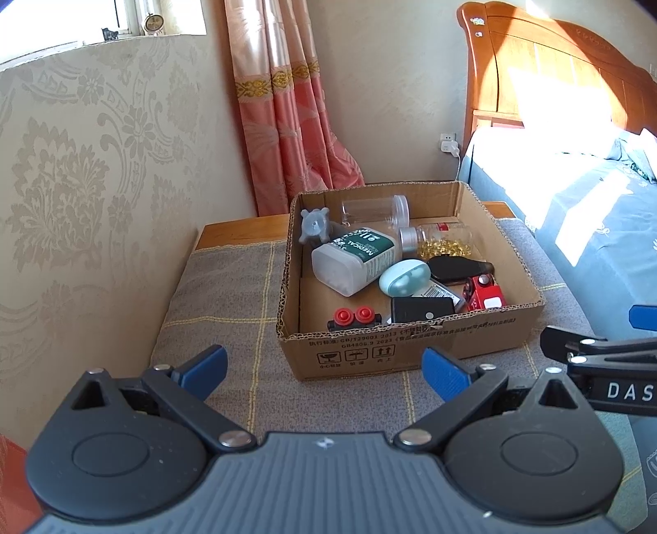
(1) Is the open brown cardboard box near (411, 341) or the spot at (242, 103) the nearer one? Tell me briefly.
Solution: The open brown cardboard box near (411, 341).
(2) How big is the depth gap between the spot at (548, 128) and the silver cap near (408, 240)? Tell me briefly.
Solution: 24.0 in, approximately.
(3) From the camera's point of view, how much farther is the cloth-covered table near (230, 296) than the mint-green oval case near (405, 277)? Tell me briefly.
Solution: 2.4 in, approximately.
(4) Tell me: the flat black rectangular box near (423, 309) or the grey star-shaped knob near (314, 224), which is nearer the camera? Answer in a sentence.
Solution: It looks like the flat black rectangular box is nearer.
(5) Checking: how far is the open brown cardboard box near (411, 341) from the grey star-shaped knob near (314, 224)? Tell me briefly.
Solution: Around 6.9 in, point to point.
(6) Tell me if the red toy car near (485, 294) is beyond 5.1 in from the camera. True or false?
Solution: true
